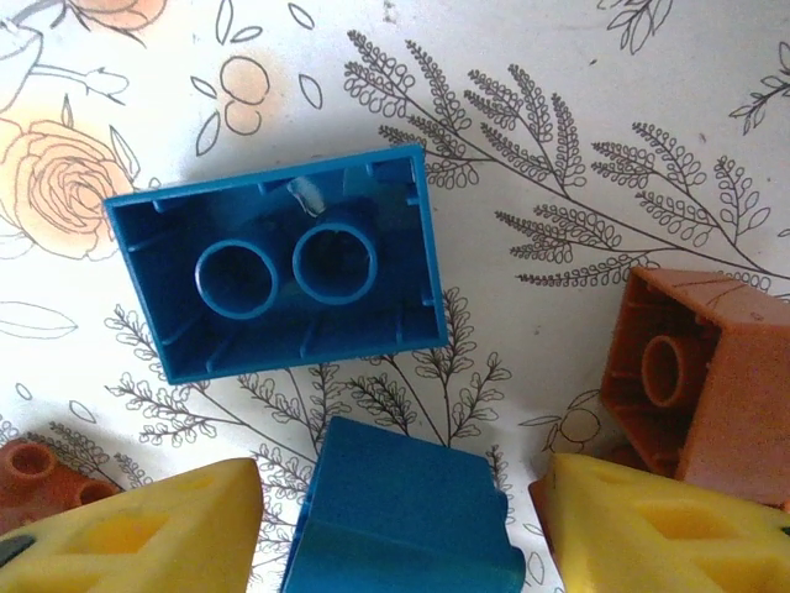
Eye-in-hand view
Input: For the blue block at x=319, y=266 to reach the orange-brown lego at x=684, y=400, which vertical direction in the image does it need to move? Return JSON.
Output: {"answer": "down"}
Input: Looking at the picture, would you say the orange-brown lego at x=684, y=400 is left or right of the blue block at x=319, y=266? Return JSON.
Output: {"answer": "right"}
